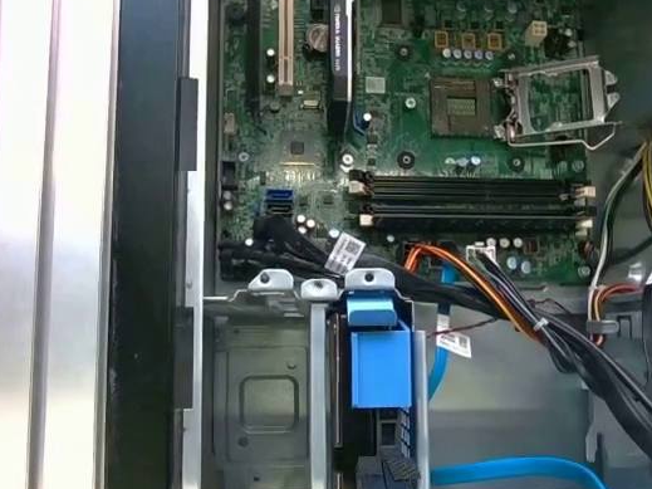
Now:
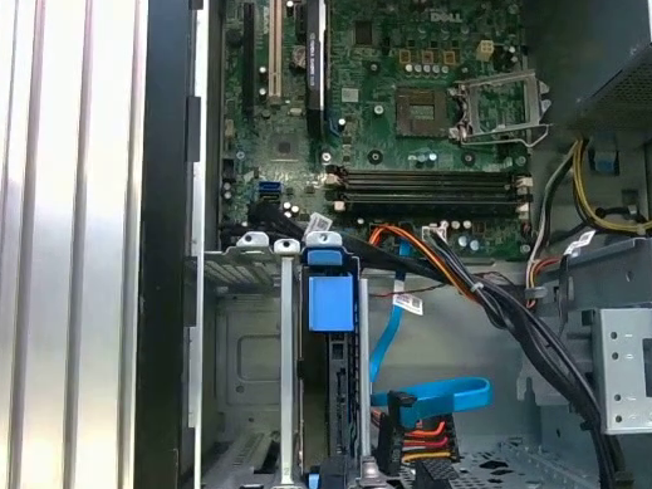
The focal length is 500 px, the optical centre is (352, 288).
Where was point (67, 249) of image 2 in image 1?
[30, 270]
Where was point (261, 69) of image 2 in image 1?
[269, 52]
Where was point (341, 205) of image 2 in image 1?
[368, 219]
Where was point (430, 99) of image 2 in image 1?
[471, 91]
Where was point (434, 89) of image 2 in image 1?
[475, 79]
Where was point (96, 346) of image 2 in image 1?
[66, 389]
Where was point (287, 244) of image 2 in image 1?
[318, 286]
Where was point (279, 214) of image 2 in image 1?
[293, 231]
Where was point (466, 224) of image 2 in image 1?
[517, 242]
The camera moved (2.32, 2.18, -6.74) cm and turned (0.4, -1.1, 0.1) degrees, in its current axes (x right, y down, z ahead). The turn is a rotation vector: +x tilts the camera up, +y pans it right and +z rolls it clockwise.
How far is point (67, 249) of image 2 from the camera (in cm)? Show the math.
In image 1: (30, 270)
Lens distortion: small
Corrected for the turn = (30, 270) rotated by (-0.4, 1.1, -0.1) degrees = (43, 274)
Parallax in y = 274 − 249 = 25 px
Pixels from centre = 274 − 288 = -14 px
Depth = (focal length × move down − pixels from centre × move ahead) ÷ parallax = (500 × 2.18 − (-14) × (-6.74)) ÷ 25 = (1090 − 94.36) ÷ 25 = 995.64 ÷ 25 = 39.8 cm
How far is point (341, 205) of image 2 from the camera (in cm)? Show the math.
In image 1: (368, 219)
Lens distortion: small
Corrected for the turn = (368, 219) rotated by (-0.4, 1.1, -0.1) degrees = (377, 222)
Parallax in x = 377 − 341 = 36 px
Pixels from centre = 377 − 352 = 25 px
Depth = (focal length × move right − pixels from centre × move ahead) ÷ parallax = (500 × 2.32 − 25 × (-6.74)) ÷ 36 = (1160 − (-168.5)) ÷ 36 = 1328.5 ÷ 36 = 36.9 cm
